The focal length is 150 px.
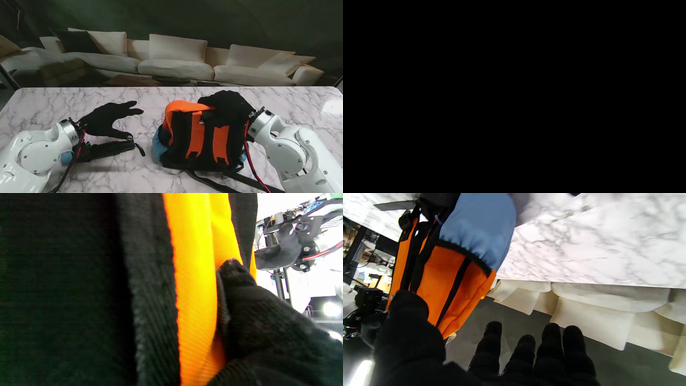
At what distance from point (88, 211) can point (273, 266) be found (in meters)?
0.329

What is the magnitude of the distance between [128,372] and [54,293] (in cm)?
3.7

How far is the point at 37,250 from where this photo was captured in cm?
4.7

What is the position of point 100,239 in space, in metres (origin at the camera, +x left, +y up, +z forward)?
(0.024, 0.018, 0.051)

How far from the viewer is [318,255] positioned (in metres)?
0.280

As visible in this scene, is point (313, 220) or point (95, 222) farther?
point (313, 220)

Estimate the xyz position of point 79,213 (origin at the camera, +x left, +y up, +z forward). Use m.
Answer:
(0.031, 0.027, 0.050)

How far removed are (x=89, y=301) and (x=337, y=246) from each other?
0.408 metres

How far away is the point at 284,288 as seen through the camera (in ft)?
2.510

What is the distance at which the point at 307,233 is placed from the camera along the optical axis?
287mm

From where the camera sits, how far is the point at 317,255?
0.921 ft

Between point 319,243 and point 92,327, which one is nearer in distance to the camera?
point 92,327

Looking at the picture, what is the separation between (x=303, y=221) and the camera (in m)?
0.293

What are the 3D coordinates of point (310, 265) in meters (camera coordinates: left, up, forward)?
(-0.292, 0.053, 0.296)

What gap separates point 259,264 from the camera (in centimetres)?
28.2

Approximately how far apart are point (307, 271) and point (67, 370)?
0.421m

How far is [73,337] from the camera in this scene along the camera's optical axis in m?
0.048

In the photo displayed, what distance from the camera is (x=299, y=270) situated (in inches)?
12.52

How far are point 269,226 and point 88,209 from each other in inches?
42.80

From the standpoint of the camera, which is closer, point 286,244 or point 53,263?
point 53,263
